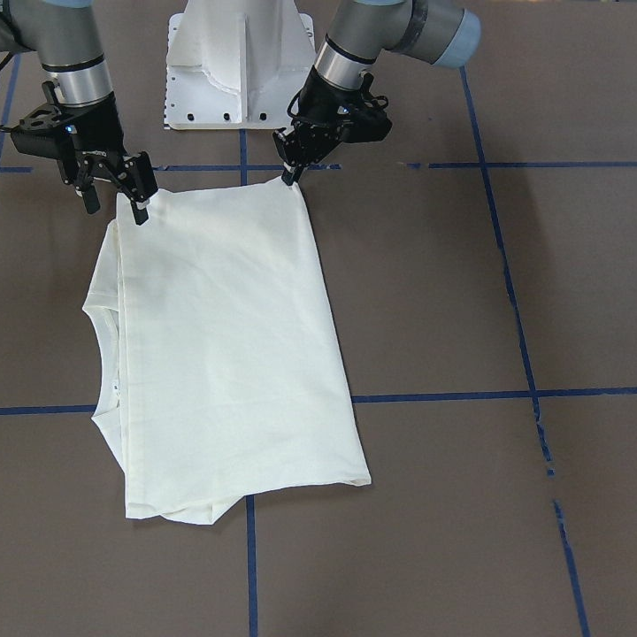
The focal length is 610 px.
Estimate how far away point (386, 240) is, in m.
0.96
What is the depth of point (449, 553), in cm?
76.3
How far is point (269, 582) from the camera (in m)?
0.74
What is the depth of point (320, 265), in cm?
92.2
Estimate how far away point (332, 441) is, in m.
0.79
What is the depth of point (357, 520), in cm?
77.6
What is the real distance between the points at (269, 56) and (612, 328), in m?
0.69
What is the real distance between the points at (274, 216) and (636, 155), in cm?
64.2
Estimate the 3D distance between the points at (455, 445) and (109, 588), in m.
0.47
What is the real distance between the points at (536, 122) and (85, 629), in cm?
103.7
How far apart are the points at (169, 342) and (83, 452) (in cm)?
18.3
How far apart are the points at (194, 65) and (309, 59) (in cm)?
20.0
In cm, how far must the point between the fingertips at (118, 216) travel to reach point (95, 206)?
3.9
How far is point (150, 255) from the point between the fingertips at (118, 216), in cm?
7.5
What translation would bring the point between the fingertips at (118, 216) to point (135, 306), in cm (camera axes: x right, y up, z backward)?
2.6, -13.0, 0.2
